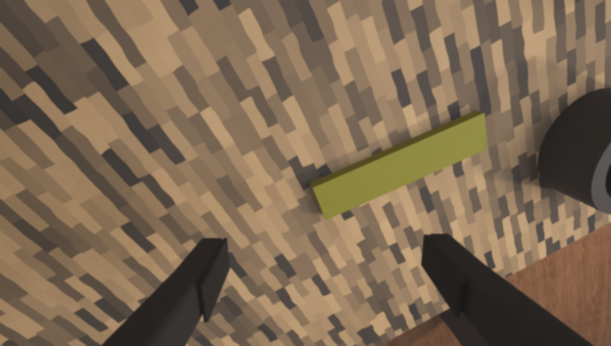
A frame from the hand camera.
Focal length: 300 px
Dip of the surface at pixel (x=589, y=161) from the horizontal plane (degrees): 90
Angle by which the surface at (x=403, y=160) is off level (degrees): 0
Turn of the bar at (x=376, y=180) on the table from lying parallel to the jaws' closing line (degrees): 20
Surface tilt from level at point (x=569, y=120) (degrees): 90
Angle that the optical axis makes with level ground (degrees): 64
